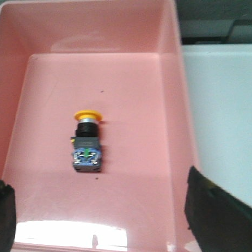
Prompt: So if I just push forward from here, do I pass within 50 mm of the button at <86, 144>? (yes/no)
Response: No.

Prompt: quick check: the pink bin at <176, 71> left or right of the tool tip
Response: right

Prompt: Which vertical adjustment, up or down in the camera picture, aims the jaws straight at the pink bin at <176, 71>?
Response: up

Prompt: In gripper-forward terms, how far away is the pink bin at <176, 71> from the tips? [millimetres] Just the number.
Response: 223

